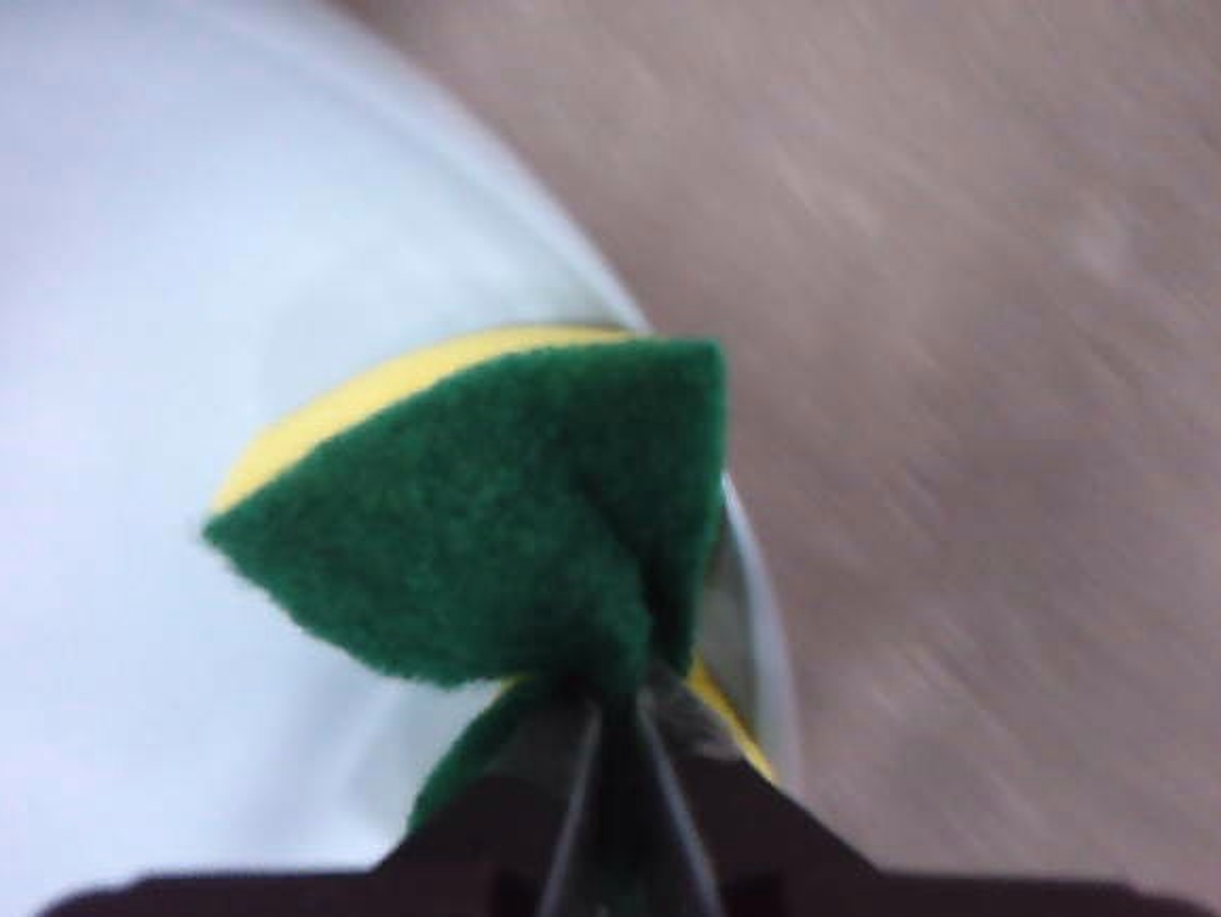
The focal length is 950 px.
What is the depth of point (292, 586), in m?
0.124
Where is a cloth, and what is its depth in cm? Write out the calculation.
Location: (486, 531)
Opposite edges: (306, 629), (723, 477)
Size in pixels = √((723 − 306)² + (629 − 477)²) = 444 px
Real size ≈ 6.1 cm
Distance from the camera = focal length × real size / size in pixels = 950 × 6.1 / 444 = 13.1 cm
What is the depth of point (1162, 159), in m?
0.297
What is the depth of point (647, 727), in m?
0.109
